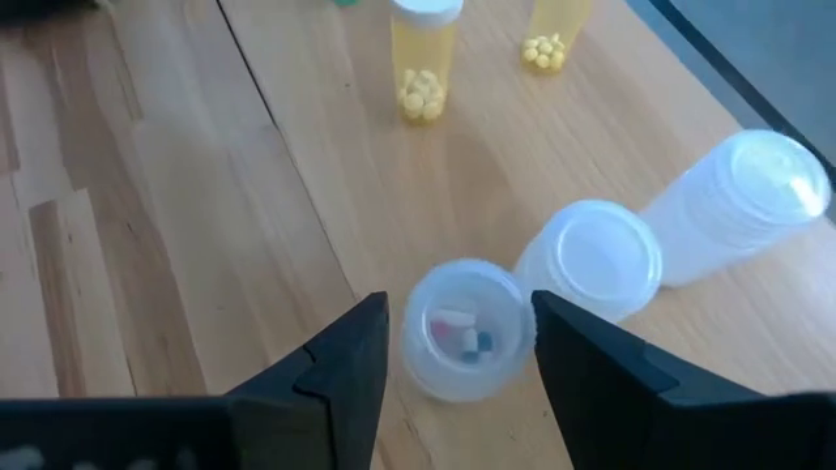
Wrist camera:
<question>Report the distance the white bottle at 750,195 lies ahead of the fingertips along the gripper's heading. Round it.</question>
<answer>Approximately 2 cm.</answer>
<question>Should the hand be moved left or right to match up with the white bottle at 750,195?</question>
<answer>Easy: right.</answer>
